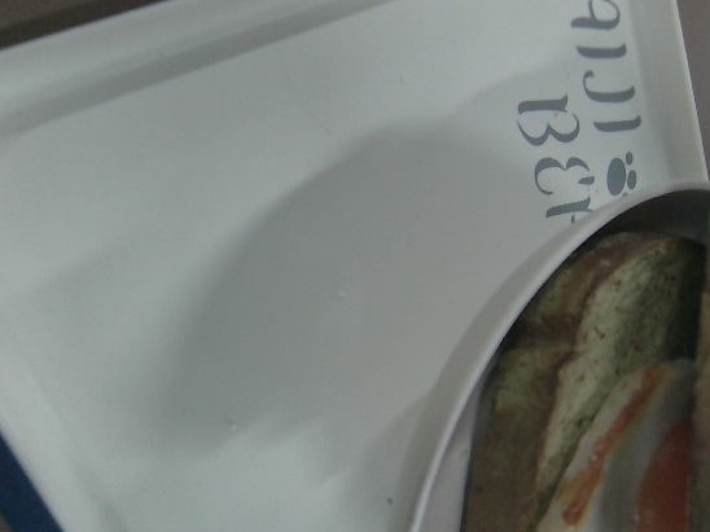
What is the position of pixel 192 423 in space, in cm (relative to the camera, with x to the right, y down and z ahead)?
(-4.3, 4.2, 15.8)

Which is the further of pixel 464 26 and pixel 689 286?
pixel 464 26

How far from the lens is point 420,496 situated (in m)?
0.132

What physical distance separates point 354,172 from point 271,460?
0.087 m

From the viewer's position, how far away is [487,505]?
14.2 cm

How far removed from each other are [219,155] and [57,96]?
40 mm

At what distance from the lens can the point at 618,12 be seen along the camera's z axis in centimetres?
23.6

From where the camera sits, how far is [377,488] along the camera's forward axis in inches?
7.60

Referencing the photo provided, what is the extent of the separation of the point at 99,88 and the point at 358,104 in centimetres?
7.2

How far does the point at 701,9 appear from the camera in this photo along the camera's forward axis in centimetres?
26.8

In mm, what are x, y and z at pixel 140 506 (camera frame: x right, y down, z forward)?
(-55, 62, 152)

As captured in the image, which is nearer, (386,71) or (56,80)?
(56,80)

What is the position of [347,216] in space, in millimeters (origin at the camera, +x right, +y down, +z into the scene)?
(-2, -15, 178)

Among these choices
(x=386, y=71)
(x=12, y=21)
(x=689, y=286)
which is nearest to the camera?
(x=12, y=21)

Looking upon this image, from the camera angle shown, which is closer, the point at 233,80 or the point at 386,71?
the point at 233,80

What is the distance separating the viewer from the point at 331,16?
17.0 centimetres

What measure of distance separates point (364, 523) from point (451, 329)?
6.9 cm

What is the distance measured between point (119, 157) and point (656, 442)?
0.470 feet

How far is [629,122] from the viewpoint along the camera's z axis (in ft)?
0.802

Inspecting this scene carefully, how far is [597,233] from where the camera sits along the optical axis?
16.0 centimetres

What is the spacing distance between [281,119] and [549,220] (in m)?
0.113

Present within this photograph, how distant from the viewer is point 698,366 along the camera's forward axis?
0.137 metres

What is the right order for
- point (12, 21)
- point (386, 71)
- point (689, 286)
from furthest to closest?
point (386, 71), point (689, 286), point (12, 21)
